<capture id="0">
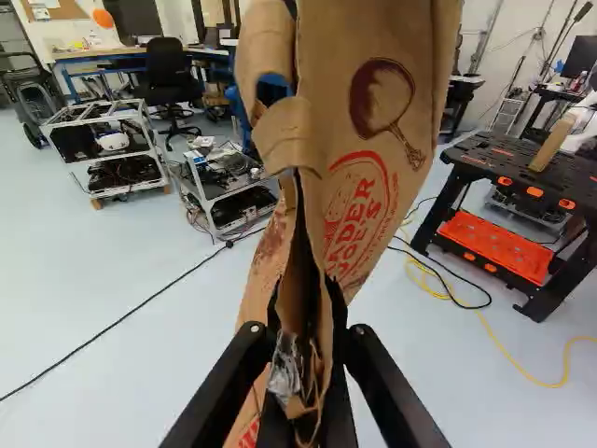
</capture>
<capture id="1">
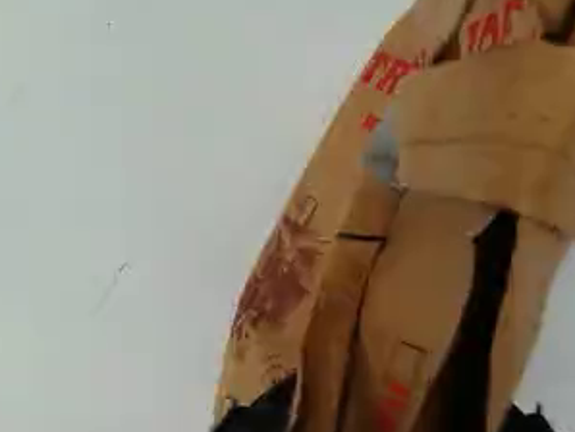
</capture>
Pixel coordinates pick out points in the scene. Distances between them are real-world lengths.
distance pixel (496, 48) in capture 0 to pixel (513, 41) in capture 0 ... 23cm
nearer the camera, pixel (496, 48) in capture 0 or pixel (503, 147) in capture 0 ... Pixel (503, 147) in capture 0
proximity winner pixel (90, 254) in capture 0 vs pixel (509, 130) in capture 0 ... Pixel (90, 254) in capture 0
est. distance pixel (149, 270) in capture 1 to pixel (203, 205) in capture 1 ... 7cm
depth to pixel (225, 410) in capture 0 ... 9cm
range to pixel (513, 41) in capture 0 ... 333cm
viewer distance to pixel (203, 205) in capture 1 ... 39cm
